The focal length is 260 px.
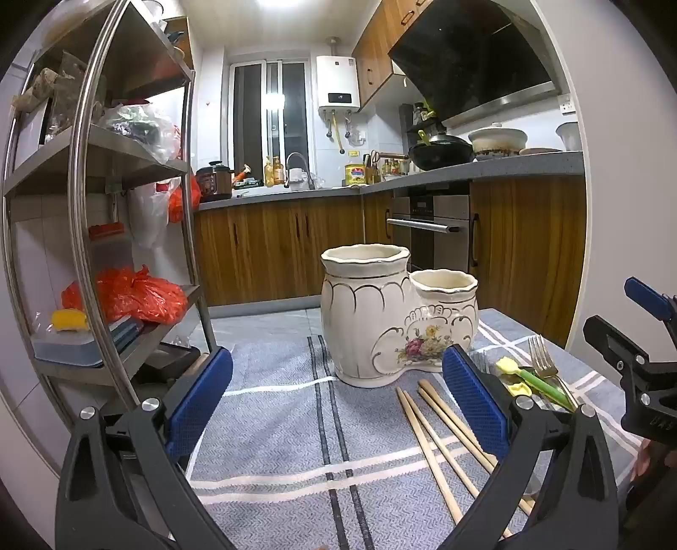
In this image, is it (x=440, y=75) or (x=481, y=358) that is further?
(x=440, y=75)

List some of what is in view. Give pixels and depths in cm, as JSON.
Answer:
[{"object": "chopsticks", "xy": [436, 437], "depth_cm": 16.8}, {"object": "ceramic holder", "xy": [380, 321], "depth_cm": 21.6}, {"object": "counter", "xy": [522, 166], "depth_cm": 40.4}]

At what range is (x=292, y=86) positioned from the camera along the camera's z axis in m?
1.941

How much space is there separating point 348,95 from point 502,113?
52.06 inches

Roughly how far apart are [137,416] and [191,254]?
0.872m

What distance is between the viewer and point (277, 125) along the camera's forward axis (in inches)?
79.55

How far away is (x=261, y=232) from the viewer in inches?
61.96

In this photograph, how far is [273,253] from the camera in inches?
63.83

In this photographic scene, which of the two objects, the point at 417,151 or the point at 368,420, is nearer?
the point at 368,420

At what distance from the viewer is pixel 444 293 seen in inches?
9.02

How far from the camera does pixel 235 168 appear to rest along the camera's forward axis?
2050 mm

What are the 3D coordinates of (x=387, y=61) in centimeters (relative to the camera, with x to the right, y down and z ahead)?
(33.4, -138.6, 122.1)

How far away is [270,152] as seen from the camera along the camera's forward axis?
2.073m

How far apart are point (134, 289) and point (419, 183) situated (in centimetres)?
94.0

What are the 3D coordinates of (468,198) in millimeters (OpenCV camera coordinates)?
(378, -226, 646)

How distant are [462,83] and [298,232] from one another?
1.326 m

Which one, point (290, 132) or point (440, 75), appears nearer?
point (440, 75)

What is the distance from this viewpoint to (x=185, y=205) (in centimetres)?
74.9
